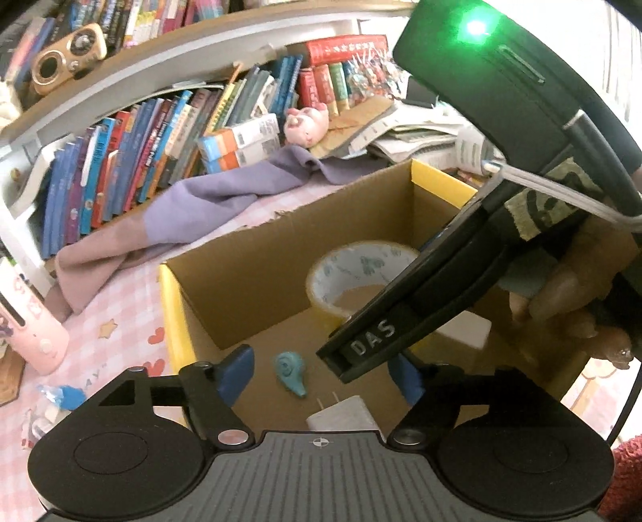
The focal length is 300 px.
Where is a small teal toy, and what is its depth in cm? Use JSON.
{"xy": [290, 374], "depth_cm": 24.1}
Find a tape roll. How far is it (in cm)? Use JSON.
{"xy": [357, 277], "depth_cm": 24.3}
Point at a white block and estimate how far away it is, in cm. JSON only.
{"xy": [466, 333], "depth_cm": 19.1}
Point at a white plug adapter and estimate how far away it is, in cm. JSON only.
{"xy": [341, 416], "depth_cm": 18.9}
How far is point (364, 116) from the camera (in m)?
0.488
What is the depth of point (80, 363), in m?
0.287
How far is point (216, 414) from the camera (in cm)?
6.8
